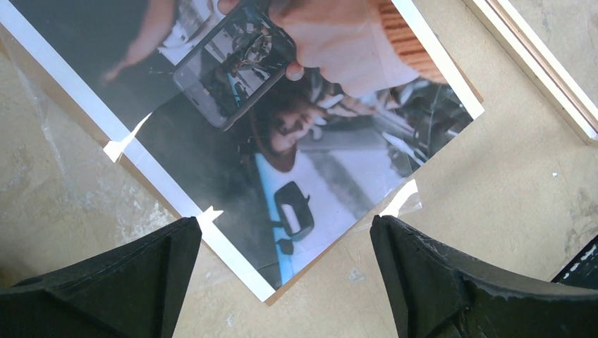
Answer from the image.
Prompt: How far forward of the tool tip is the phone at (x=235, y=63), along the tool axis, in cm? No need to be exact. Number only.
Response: 17

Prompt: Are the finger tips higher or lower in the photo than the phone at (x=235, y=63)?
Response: lower

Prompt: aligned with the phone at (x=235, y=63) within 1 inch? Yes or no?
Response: no

